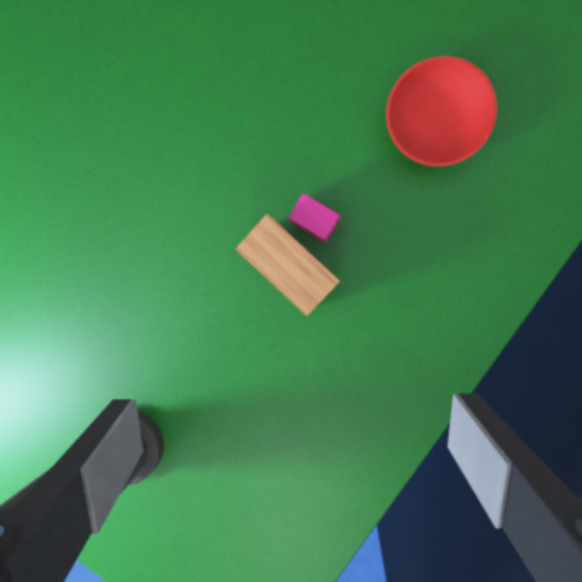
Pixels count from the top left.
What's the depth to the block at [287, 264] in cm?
38.5 cm

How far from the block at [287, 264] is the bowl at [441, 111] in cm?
24.3 cm

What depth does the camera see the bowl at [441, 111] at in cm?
42.8 cm

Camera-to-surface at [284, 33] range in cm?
44.5 cm

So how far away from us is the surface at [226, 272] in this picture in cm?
46.8 cm

